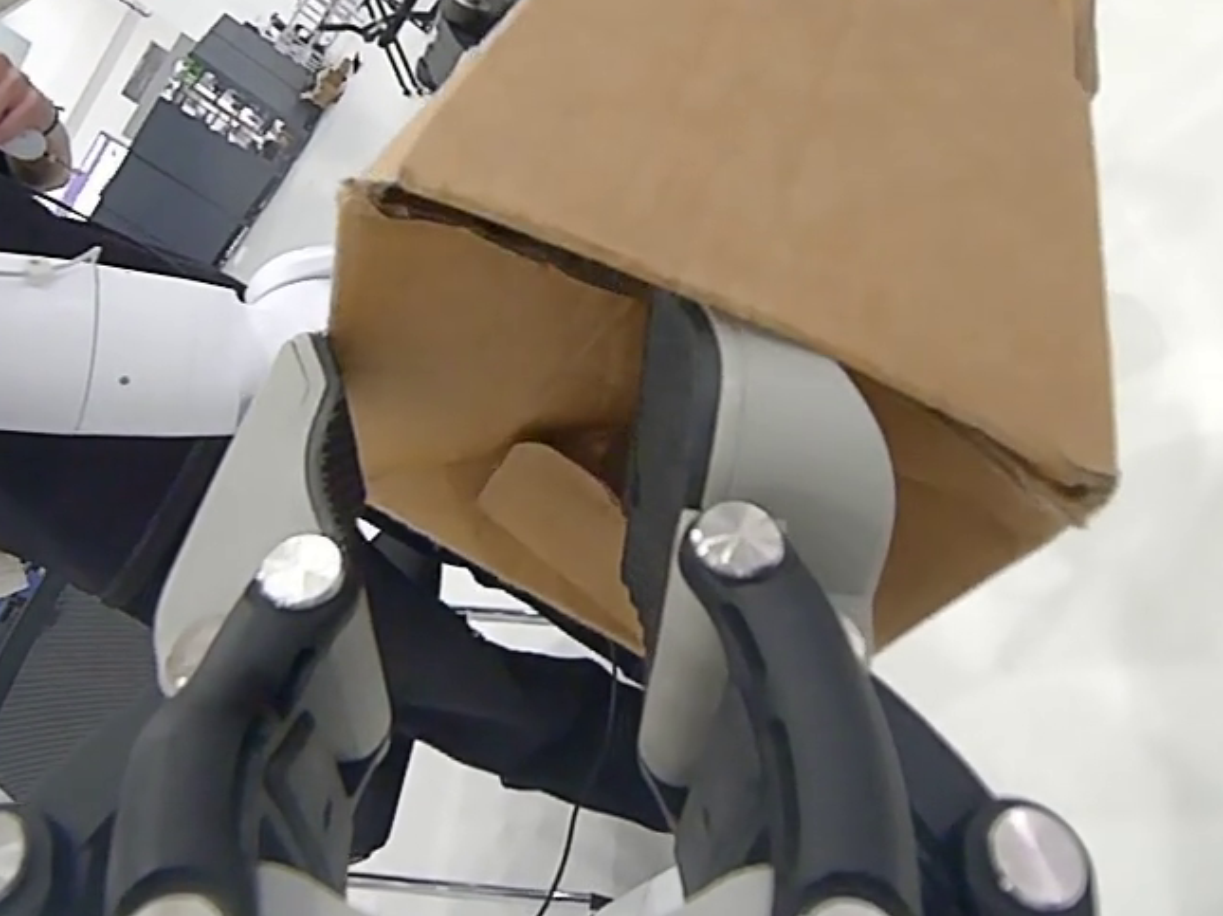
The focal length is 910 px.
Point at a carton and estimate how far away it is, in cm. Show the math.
Location: (787, 103)
Edges: (339, 250), (1099, 227)
Span in pixels = sqrt((1099 - 339)^2 + (250 - 227)^2) = 760 px
True span ≈ 10.7 cm
Depth = focal length * true span / span in pixels = 910 * 10.7 / 760 = 12.8 cm
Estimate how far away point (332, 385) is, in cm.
11.6
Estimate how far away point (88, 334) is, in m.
0.436
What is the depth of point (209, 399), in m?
0.473
